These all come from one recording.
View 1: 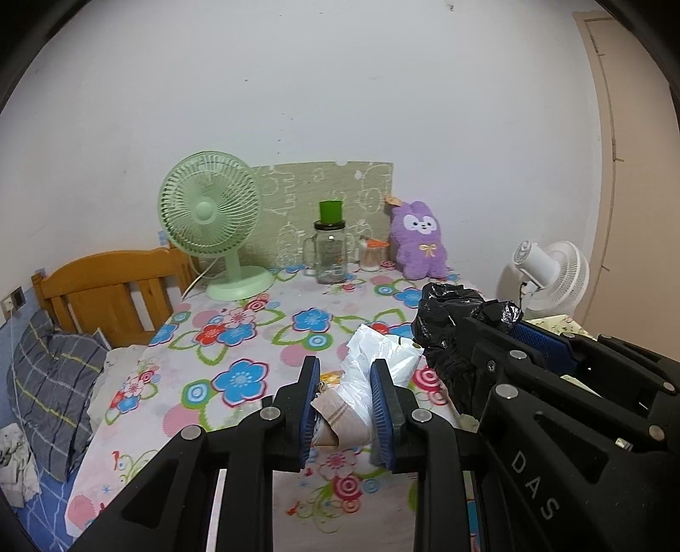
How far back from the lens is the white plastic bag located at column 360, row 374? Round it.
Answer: The depth is 12 centimetres.
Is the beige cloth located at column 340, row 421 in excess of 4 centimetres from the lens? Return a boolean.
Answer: True
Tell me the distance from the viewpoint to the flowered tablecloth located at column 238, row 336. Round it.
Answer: Close to 43 centimetres.
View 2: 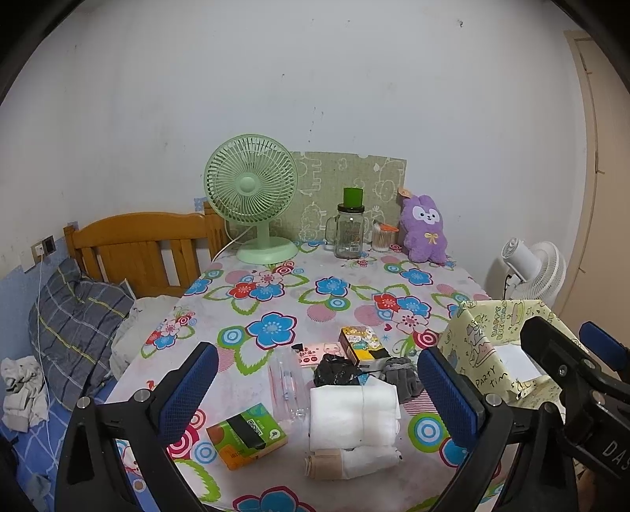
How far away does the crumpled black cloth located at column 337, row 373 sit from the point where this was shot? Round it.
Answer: Somewhere near 27 centimetres.
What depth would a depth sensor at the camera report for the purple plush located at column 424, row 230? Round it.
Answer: About 63 centimetres.
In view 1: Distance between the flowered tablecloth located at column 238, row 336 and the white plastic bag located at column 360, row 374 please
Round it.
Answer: 36 centimetres
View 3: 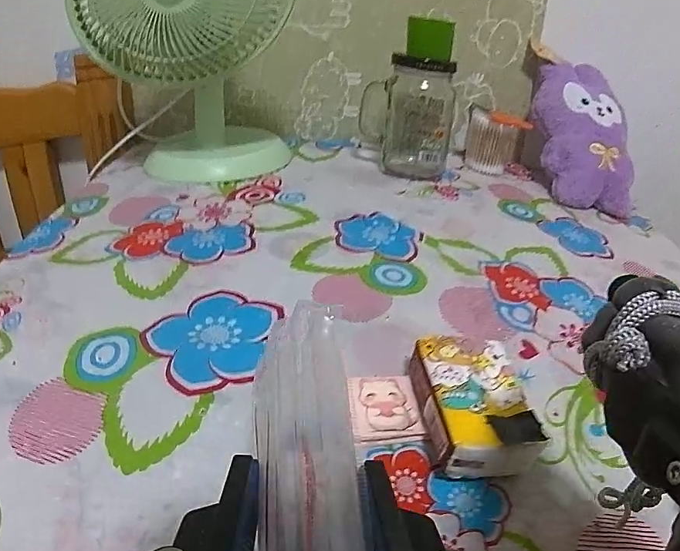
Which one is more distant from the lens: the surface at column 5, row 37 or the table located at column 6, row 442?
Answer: The surface at column 5, row 37, I'd say.
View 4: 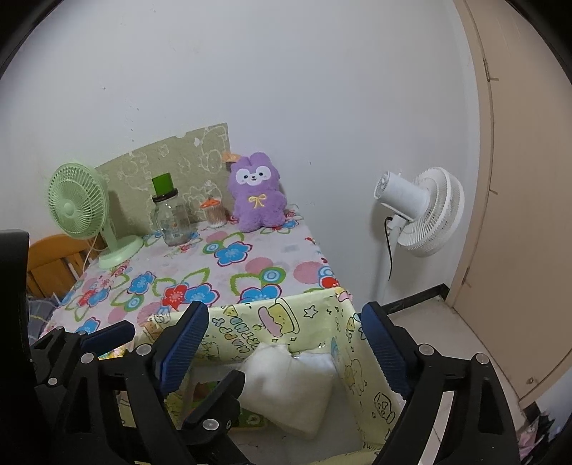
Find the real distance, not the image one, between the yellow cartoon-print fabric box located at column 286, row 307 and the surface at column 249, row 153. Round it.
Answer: I get 53 centimetres.
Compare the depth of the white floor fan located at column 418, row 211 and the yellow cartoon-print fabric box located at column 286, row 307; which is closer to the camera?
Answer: The nearer one is the yellow cartoon-print fabric box.
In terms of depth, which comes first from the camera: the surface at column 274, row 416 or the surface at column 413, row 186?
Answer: The surface at column 274, row 416, it seems.
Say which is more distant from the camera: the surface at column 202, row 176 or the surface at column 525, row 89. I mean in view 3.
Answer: My answer is the surface at column 525, row 89.
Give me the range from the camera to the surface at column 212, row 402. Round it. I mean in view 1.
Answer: It's 29 centimetres away.
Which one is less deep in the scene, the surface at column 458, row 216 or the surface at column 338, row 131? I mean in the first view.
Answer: Pretty sure it's the surface at column 338, row 131.
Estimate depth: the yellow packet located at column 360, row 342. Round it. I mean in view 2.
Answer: About 32 centimetres.
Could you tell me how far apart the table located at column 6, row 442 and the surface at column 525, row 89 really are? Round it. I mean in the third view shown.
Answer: Straight line: 70 centimetres.
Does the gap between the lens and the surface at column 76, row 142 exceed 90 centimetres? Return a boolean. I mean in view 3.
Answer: False
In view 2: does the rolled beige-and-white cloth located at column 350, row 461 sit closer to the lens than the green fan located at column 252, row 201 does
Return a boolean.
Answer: True
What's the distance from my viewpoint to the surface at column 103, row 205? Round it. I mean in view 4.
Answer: Maybe 41 centimetres.
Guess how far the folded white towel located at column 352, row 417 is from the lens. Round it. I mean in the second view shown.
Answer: Looks like 21 centimetres.
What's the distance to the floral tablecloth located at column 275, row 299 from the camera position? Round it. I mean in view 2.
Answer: 47 centimetres or so.
